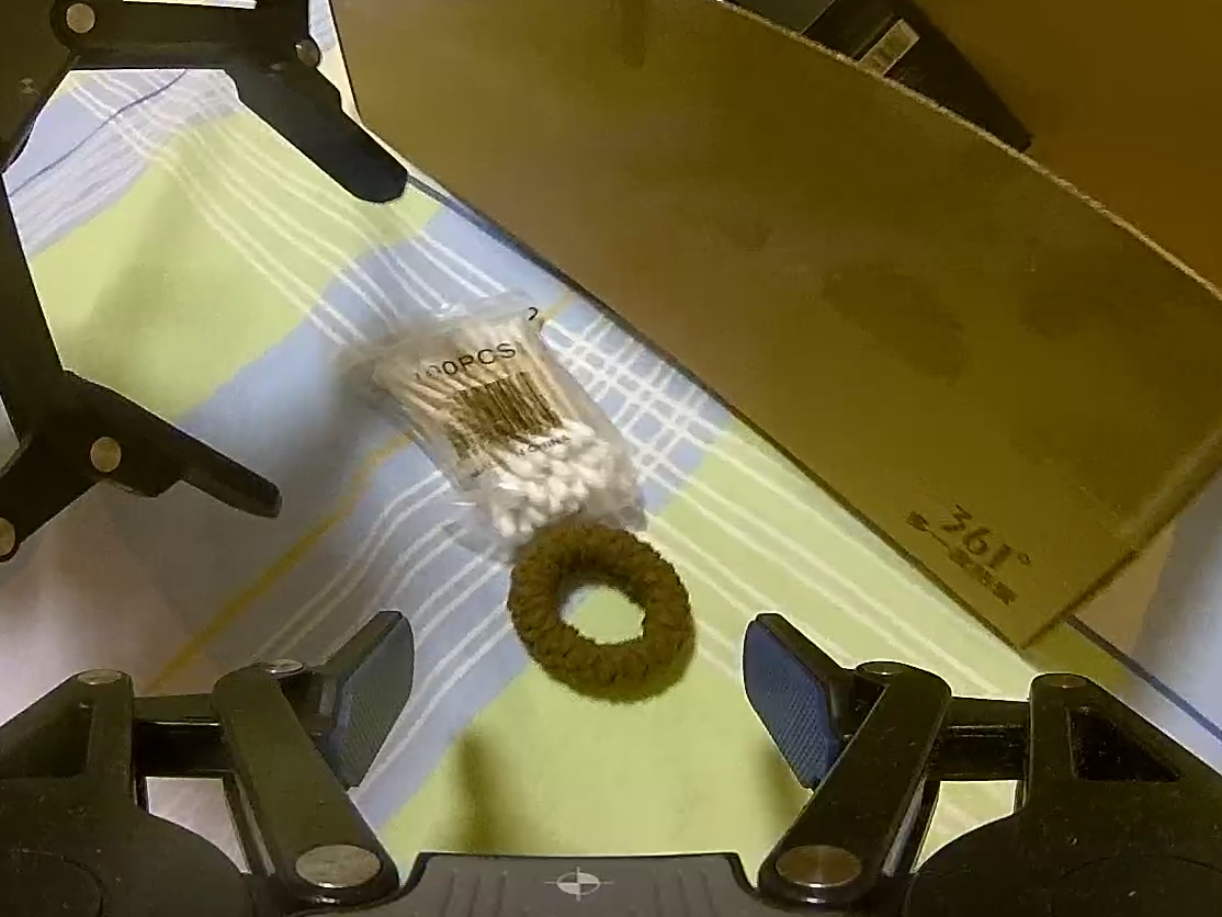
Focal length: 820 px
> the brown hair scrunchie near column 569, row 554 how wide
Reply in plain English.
The brown hair scrunchie near column 569, row 554 measures 5.2 centimeters across.
